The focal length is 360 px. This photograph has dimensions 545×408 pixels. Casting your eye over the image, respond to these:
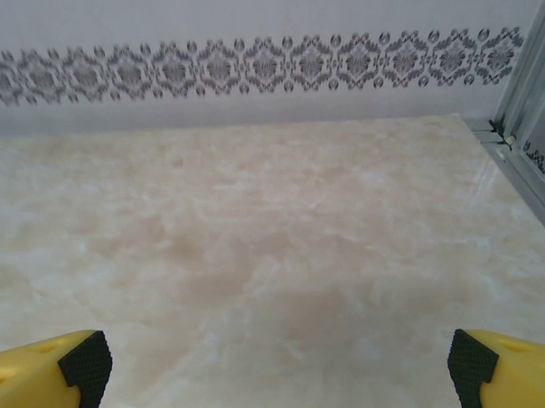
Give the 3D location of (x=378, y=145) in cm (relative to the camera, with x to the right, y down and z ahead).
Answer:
(13.2, -7.2, 44.2)

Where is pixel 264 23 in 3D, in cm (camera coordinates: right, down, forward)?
(-1.0, -21.7, 43.1)

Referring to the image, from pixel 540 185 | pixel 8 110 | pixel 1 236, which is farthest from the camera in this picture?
pixel 8 110

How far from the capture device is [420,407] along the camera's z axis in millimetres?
222

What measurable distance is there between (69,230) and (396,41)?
434 mm

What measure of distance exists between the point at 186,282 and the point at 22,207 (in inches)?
8.96

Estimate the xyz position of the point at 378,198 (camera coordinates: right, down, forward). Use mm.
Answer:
(111, -6, 371)

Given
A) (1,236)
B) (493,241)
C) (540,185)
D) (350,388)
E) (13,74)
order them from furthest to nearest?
(13,74), (540,185), (1,236), (493,241), (350,388)

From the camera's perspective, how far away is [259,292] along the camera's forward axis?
0.293 metres

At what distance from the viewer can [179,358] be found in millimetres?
255

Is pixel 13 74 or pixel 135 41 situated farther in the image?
pixel 13 74

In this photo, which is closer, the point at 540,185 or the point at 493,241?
the point at 493,241

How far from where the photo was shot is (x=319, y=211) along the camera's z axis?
0.361 metres

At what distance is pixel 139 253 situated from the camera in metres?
0.332

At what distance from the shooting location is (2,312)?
29.2cm

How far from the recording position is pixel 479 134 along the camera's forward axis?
0.475 meters

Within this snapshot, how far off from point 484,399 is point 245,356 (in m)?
0.200

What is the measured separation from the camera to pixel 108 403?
235mm

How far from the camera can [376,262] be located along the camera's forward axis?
0.310m

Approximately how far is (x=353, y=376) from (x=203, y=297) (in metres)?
0.132

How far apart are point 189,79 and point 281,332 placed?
0.357 metres

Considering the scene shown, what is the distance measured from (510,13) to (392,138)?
0.640 ft

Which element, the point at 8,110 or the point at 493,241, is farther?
the point at 8,110
